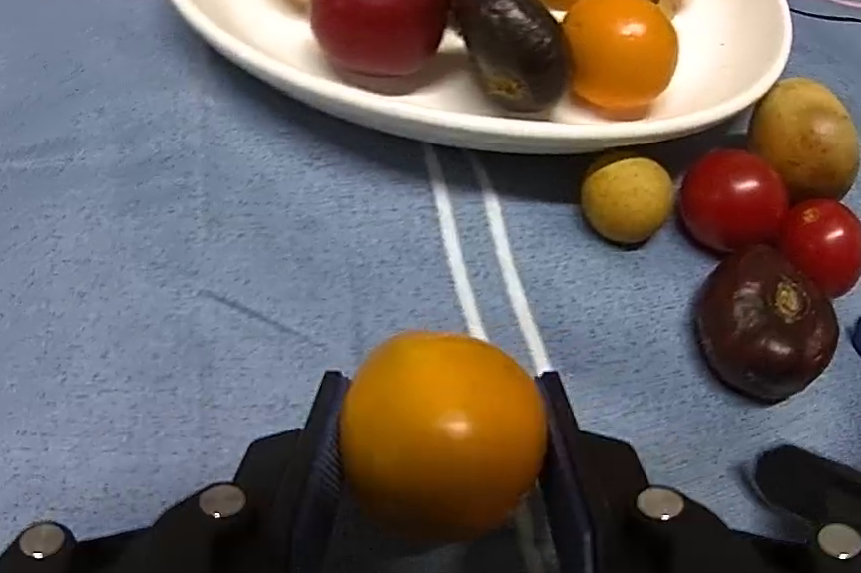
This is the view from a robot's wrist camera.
[request] Guess how far the white oval plate is from the lens. Give it in metres. Round it.
[reply] Approx. 0.22 m
[request] would the small yellow fruit at 629,194 be more than 0.06 m across
[reply] No
[request] what depth is the small yellow fruit at 629,194 at
Give it in metres. Round it.
[reply] Approx. 0.16 m
[request] Using depth, how far is the maroon fruit at 379,10 from the small yellow fruit at 629,194? Give it in metres. Round it.
[reply] Approx. 0.09 m
